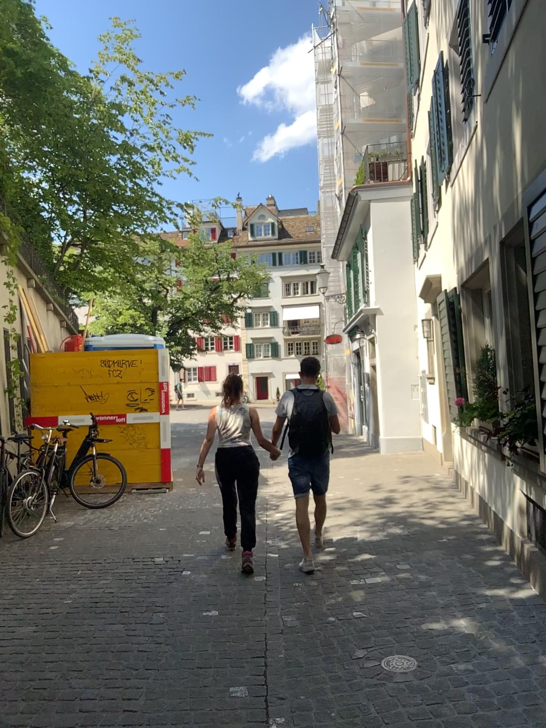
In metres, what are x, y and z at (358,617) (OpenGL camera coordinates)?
(0.52, -1.59, -3.81)

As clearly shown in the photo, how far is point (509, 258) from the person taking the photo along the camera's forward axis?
428 centimetres

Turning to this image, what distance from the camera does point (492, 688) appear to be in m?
2.83

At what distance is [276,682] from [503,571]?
206cm

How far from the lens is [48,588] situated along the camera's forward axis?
4.59m

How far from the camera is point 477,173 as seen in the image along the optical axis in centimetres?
490

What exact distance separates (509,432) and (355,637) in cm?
169

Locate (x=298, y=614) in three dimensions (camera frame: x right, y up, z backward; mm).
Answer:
(158, -1630, -3943)

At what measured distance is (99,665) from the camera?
10.8ft

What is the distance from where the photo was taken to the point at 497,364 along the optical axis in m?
4.80

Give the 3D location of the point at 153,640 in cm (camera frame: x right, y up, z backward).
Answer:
(-71, -164, -361)

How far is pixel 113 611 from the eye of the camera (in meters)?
4.09

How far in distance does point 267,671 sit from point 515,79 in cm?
374

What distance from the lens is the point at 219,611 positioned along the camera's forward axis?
404 cm

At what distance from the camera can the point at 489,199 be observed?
4559 mm
